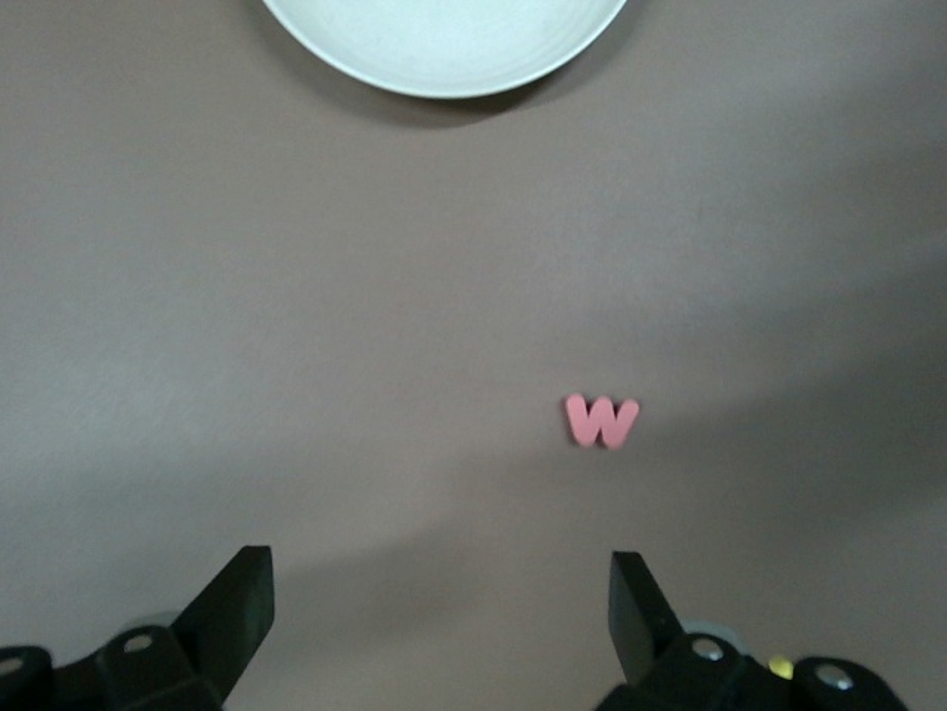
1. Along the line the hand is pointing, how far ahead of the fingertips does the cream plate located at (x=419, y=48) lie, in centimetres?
The cream plate located at (x=419, y=48): 13.6 centimetres.
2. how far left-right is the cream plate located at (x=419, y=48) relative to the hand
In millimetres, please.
About 19 millimetres to the left.
